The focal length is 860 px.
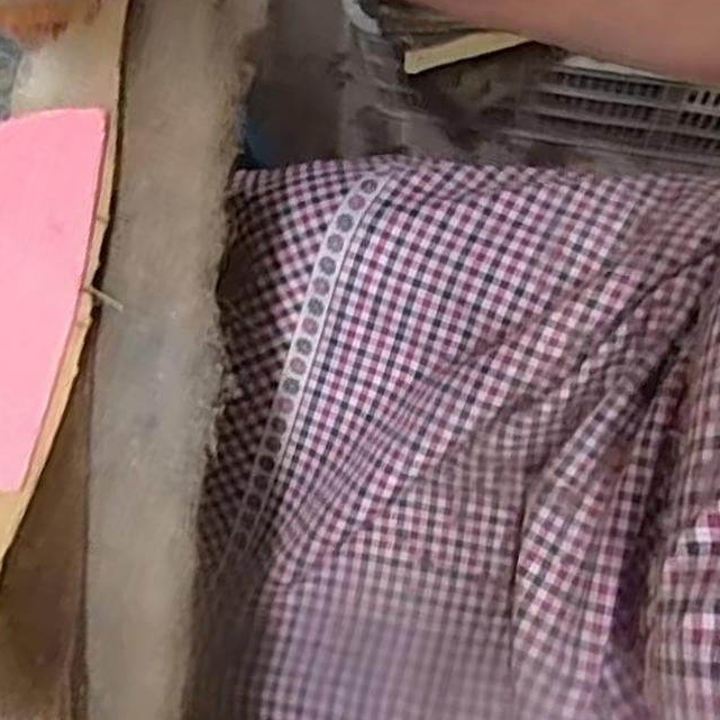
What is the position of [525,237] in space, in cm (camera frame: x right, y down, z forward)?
(9.4, -6.9, 47.6)

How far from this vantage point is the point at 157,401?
1.025 feet

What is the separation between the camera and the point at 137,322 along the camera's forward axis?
0.320 m

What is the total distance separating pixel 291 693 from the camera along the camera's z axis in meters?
0.518

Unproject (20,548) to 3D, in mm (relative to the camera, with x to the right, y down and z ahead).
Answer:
(-106, 59, 286)

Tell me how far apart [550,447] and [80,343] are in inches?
11.18

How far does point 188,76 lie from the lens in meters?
0.343

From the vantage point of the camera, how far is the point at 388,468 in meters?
0.484

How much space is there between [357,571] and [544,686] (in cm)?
14.8

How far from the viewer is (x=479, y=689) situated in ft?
1.565

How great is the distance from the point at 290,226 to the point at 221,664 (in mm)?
269

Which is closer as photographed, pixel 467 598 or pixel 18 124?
pixel 18 124

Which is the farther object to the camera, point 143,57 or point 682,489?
point 143,57

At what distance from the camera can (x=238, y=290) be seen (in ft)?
1.723

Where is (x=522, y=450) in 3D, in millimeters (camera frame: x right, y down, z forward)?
(94, 52, 490)

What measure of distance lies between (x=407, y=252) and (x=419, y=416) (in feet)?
0.307

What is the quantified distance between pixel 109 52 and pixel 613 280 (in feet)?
0.870

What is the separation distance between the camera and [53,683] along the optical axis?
0.895 ft

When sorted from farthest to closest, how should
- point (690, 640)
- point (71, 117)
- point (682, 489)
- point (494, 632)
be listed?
point (494, 632), point (71, 117), point (682, 489), point (690, 640)

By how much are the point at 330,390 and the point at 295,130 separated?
0.662 m

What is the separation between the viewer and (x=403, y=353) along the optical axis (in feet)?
1.666

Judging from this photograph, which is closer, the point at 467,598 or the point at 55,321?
the point at 55,321

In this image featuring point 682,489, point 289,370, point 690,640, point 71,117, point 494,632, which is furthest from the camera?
point 289,370
